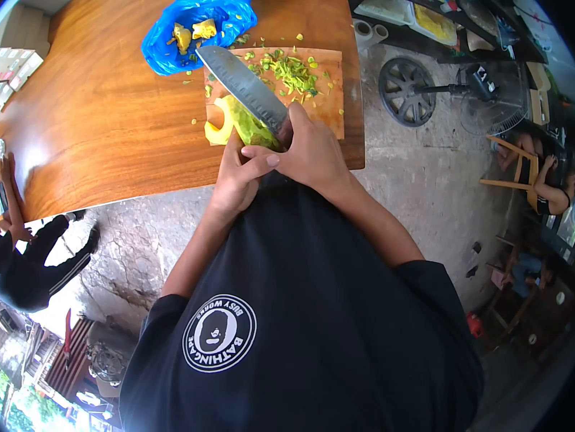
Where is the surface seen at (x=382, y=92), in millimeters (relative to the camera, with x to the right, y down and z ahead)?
(654, -820, 1222)

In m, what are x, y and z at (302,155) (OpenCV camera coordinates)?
(0.020, -0.077, 0.278)

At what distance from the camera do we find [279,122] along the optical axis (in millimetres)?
283

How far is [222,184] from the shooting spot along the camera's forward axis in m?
0.272

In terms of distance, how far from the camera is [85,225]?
138.0 centimetres

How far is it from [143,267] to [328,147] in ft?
6.414

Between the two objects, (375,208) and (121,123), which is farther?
(121,123)

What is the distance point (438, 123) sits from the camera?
1370 millimetres

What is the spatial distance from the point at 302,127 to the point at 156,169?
489 millimetres

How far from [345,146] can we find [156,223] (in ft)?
4.827

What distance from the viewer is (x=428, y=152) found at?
145.5 cm

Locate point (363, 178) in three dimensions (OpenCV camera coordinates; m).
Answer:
(0.522, -0.254, 1.445)

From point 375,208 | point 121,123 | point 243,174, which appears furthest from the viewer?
point 121,123

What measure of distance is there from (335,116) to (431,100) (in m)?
1.381

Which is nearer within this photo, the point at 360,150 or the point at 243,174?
the point at 243,174

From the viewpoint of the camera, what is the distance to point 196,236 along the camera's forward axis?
310 mm

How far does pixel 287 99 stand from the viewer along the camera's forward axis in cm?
50.9

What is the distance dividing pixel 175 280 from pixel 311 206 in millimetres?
245

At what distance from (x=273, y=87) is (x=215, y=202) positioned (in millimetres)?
367

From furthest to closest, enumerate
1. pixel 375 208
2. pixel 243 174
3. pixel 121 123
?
pixel 121 123 > pixel 375 208 > pixel 243 174

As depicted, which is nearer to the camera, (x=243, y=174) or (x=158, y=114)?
(x=243, y=174)

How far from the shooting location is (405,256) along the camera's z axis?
30.7cm

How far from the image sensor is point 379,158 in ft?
4.661
